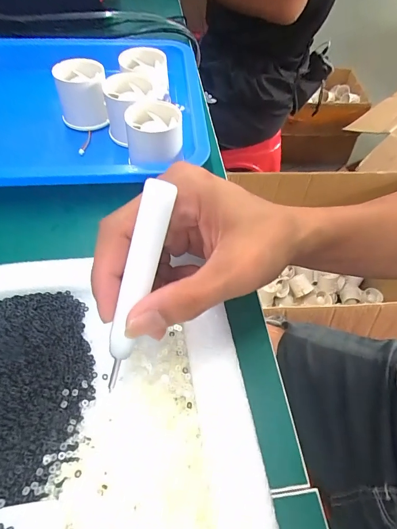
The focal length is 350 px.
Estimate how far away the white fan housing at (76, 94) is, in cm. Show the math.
Edges: (79, 57), (79, 131)
Real size: about 7.7 cm
Apparent size = 131 - 57 = 74 px
Distance from the camera = focal length * real size / apparent size = 350 * 7.7 / 74 = 36.4 cm
